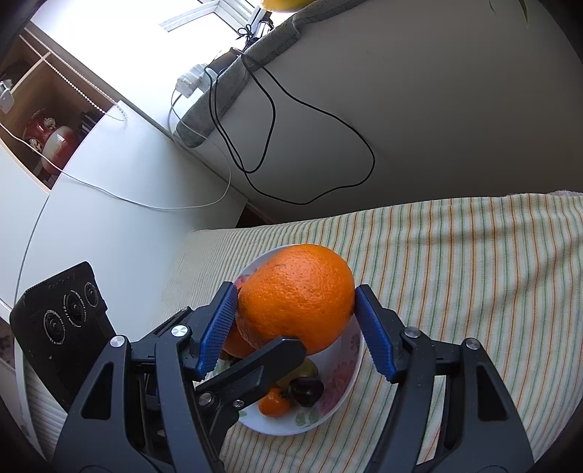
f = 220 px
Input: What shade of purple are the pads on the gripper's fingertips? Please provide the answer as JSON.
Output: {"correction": "The pads on the gripper's fingertips are not purple.", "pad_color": "blue"}
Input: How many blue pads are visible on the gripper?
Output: Two blue pads.
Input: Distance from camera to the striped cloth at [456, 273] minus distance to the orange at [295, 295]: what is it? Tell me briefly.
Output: About 3.4 cm further away.
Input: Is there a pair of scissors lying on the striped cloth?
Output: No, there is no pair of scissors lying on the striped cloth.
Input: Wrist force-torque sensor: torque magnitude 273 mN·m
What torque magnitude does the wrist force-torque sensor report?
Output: 273 mN·m
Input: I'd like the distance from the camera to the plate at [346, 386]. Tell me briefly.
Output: 11.0 cm, roughly.
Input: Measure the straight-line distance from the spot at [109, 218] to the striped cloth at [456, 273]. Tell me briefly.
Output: I get 60.7 cm.
